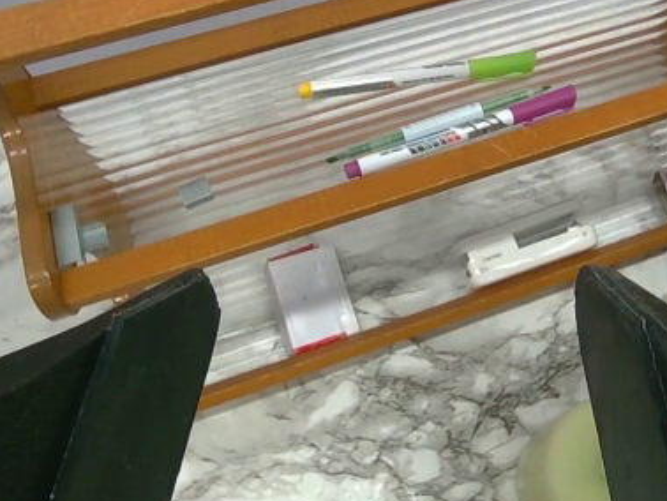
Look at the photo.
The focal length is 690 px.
Question: Say the depth of the point at (83,426). Report lengths in centimeters.
Answer: ~9.8 cm

Question: Next: the point at (106,163) or the point at (25,456), which is closer to the camera?
Answer: the point at (25,456)

Question: Who's farther from the camera here, the point at (209,456) or the point at (104,272)?
Answer: the point at (209,456)

Question: How far from the point at (399,186) is the point at (209,456)? Report lengths in centimeters.
Answer: ~23.9 cm

